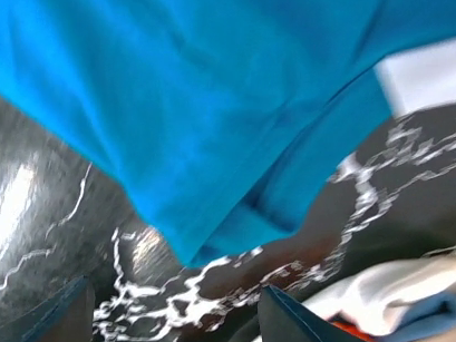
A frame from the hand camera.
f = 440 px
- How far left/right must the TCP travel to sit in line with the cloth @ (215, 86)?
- Right: 0.015 meters.
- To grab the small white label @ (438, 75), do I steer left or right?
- Right.
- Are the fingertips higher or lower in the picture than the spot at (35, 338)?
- Higher.
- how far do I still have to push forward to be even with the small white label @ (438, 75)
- 0.048 meters.
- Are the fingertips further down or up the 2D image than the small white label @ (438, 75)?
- Down.
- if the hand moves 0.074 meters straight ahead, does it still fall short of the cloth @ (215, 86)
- No.
